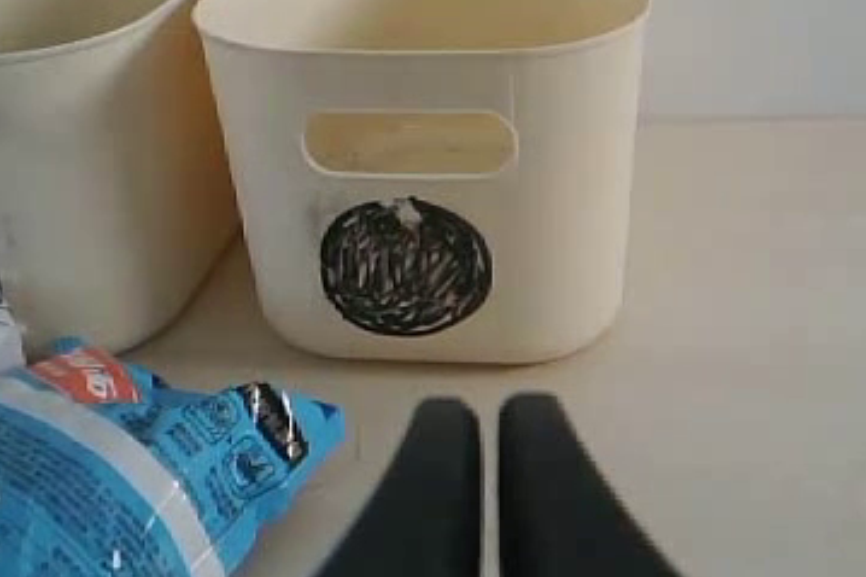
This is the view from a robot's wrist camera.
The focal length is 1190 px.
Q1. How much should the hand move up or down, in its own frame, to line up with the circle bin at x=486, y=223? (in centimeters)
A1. You'd move 10.7 cm down.

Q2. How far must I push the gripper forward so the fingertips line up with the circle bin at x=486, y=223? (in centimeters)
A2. I'd say 30.9 cm.

